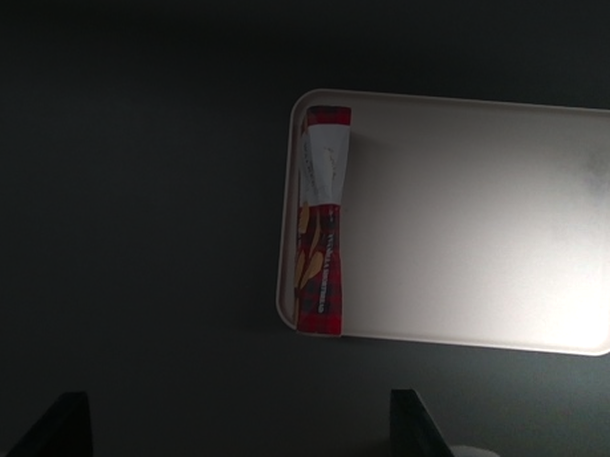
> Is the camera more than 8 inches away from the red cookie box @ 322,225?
yes
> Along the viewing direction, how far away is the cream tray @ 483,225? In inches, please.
Looks like 22.6 inches.
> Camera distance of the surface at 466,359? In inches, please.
Somewhere near 22.6 inches.
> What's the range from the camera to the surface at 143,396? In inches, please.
Its depth is about 22.3 inches.
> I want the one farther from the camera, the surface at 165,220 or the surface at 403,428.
The surface at 165,220 is further away.
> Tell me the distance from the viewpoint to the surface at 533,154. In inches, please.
Maybe 22.7 inches.
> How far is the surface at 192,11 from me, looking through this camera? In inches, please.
Roughly 22.4 inches.
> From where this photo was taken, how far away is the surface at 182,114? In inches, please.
About 22.3 inches from the camera.
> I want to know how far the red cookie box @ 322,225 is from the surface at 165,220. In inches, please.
Best guess: 7.8 inches.
